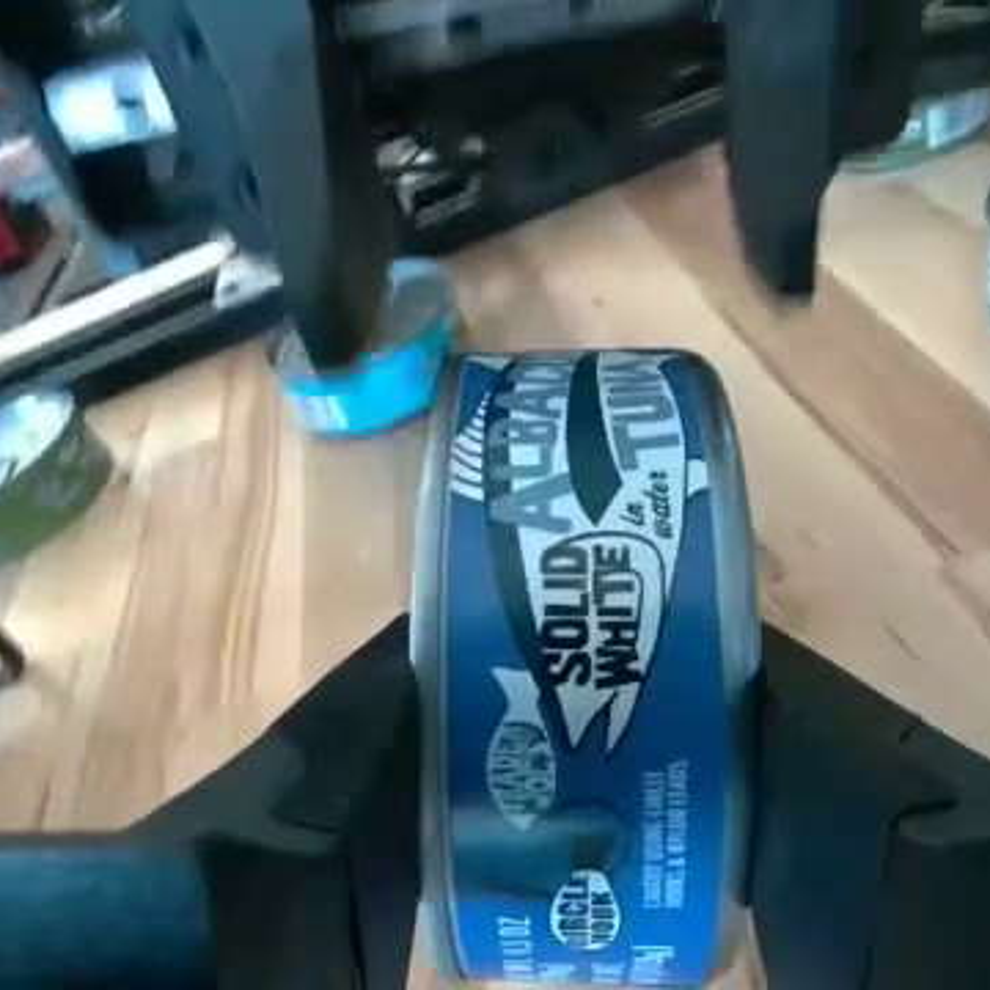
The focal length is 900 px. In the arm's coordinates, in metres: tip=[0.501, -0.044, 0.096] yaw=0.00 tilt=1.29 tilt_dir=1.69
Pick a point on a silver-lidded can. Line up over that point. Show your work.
Silver-lidded can: pixel (15, 479)
Where the gripper would land: (569, 658)
Offset right in the picture: about -0.253 m
Offset up in the picture: about 0.235 m
Picture right, in the arm's axes = (cos(yaw), sin(yaw)) = (cos(0.00), sin(0.00)) = (1.000, 0.000)
Picture up, in the arm's axes = (-sin(yaw), cos(yaw)) = (0.000, 1.000)
Move = offset right * picture right + offset up * picture up = -0.253 * (1.000, 0.000) + 0.235 * (0.000, 1.000) = (-0.253, 0.235) m
New position = tip + move = (0.501, -0.044) + (-0.253, 0.235) = (0.248, 0.191) m
Distance to move = sqrt((-0.253)^2 + 0.235^2) = 0.345 m
Already lined up (within 0.02 m)? 0.345 >= 0.02, so no
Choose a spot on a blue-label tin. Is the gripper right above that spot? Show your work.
Blue-label tin: pixel (356, 400)
Where the gripper would land: (569, 658)
Offset right in the picture: about -0.095 m
Offset up in the picture: about 0.231 m
Picture right, in the arm's axes = (cos(yaw), sin(yaw)) = (cos(0.00), sin(0.00)) = (1.000, 0.000)
Picture up, in the arm's axes = (-sin(yaw), cos(yaw)) = (0.000, 1.000)
Move = offset right * picture right + offset up * picture up = -0.095 * (1.000, 0.000) + 0.231 * (0.000, 1.000) = (-0.095, 0.231) m
New position = tip + move = (0.501, -0.044) + (-0.095, 0.231) = (0.406, 0.187) m
Distance to move = sqrt((-0.095)^2 + 0.231^2) = 0.250 m
Lined up (within 0.02 m)? 0.250 >= 0.02, so no
